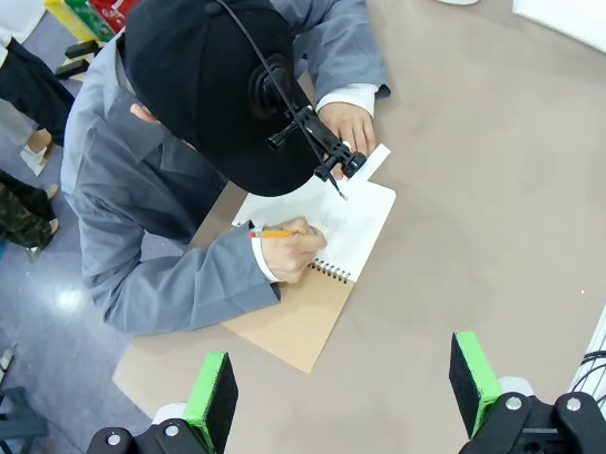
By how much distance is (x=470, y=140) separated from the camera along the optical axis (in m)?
0.560

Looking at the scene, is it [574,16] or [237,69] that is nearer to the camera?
[237,69]

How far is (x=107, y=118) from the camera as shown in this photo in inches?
19.15

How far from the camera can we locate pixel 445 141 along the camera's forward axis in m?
0.568

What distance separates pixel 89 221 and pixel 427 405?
1.737 ft

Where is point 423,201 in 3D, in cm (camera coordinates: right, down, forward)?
(17.1, -3.6, 55.2)

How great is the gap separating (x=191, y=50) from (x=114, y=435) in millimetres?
339

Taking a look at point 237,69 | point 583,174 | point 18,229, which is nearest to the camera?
point 237,69

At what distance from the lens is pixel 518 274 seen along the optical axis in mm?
492

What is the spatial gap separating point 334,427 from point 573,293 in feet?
1.237

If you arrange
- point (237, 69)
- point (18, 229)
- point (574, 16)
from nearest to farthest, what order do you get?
1. point (237, 69)
2. point (574, 16)
3. point (18, 229)

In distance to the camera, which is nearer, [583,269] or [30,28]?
[583,269]

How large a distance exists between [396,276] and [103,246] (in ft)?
1.381

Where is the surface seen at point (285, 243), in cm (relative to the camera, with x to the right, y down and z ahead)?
(-2.2, 2.0, 50.9)

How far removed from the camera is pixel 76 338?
1648 mm

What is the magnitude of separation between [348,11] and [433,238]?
1.315 ft

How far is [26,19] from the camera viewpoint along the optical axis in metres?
2.571

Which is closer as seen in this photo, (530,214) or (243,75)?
(243,75)

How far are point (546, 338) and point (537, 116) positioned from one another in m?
0.338

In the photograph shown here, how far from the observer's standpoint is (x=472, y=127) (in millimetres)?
565

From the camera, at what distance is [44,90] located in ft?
4.758

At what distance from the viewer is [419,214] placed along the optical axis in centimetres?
54.9

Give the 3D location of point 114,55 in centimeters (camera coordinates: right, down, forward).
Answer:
(-25.6, -23.3, 47.0)
